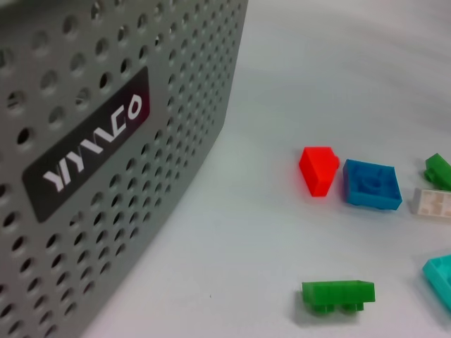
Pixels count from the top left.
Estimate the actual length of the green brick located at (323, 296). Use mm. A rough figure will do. ~34 millimeters
